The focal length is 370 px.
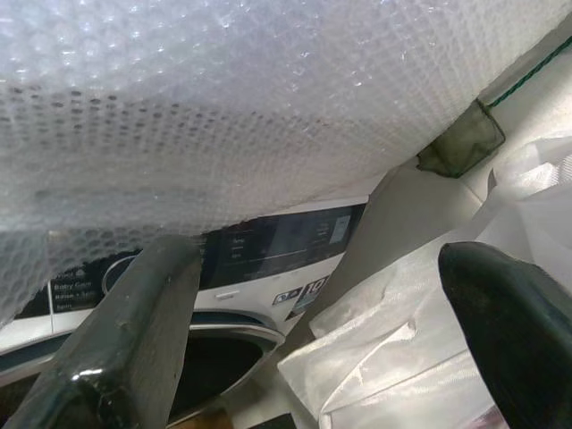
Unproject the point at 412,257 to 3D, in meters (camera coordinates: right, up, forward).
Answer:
(0.148, -0.053, 0.437)

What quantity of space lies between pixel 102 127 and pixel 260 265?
25.0 cm

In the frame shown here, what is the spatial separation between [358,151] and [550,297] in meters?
0.225

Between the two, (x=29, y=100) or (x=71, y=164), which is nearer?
(x=29, y=100)

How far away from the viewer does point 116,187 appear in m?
0.209

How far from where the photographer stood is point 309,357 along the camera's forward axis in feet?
1.679

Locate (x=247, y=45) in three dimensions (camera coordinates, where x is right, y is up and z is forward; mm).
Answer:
(-20, 76, 161)

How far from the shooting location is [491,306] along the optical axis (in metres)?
0.078

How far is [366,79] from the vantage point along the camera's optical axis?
8.31 inches

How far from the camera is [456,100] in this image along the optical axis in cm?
28.7

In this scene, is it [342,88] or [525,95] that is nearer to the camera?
[342,88]

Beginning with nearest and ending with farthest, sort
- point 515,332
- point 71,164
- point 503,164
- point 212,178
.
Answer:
1. point 515,332
2. point 71,164
3. point 212,178
4. point 503,164

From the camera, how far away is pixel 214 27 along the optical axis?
150mm

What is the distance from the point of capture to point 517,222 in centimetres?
30.7

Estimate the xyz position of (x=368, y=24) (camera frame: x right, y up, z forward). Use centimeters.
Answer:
(3.9, 9.5, 18.0)

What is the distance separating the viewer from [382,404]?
16.52 inches

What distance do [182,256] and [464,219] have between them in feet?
1.433

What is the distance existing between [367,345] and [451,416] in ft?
0.369

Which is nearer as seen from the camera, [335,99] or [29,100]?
[29,100]

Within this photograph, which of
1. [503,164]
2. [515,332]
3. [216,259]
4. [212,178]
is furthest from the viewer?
[503,164]

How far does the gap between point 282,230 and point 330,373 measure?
22.6 cm

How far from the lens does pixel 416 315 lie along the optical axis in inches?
15.79
